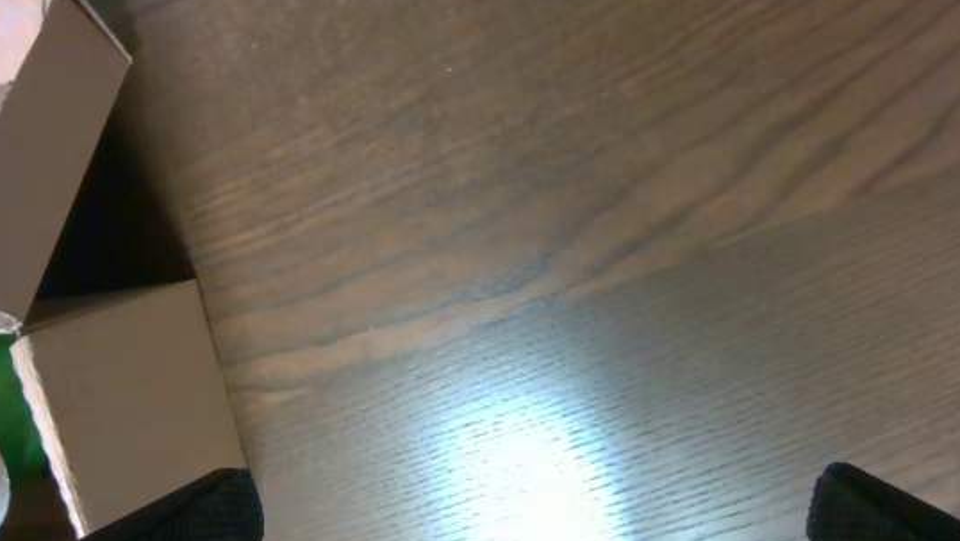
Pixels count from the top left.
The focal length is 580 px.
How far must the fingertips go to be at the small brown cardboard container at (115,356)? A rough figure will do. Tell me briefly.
9 in.
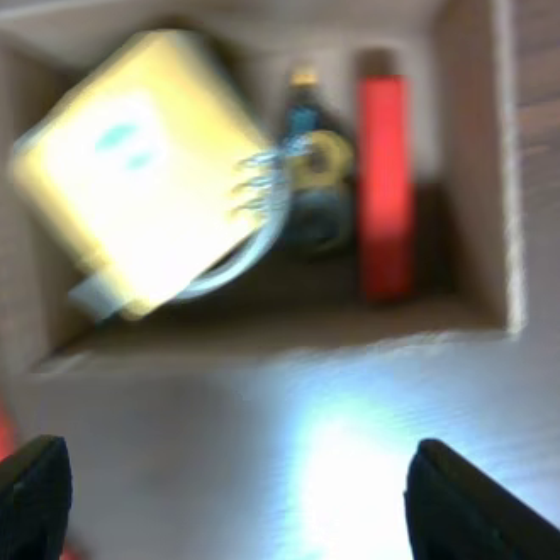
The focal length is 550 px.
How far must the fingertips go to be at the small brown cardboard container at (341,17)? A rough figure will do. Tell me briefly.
9 in.
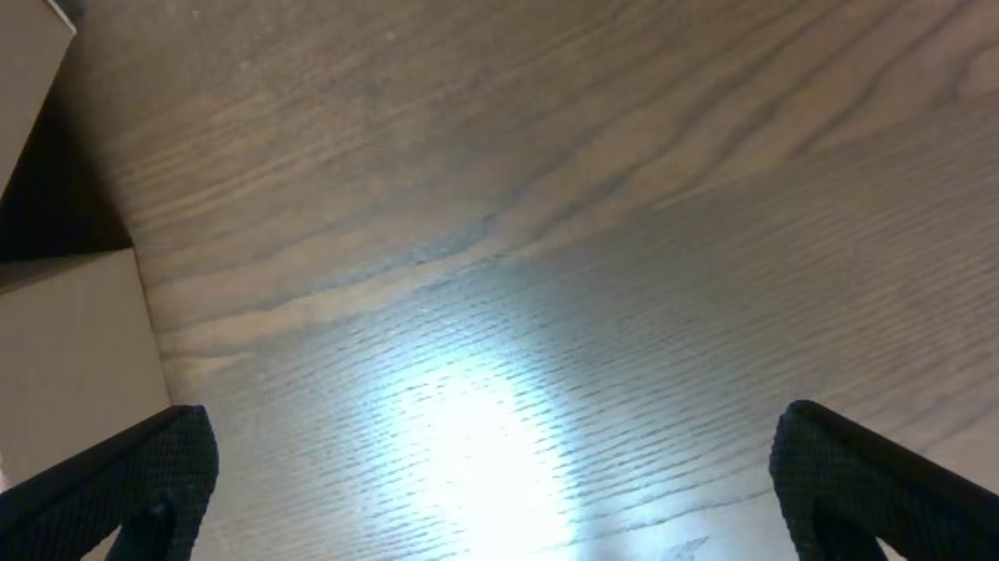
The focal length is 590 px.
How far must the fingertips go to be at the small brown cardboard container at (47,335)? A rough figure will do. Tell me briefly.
9 in.
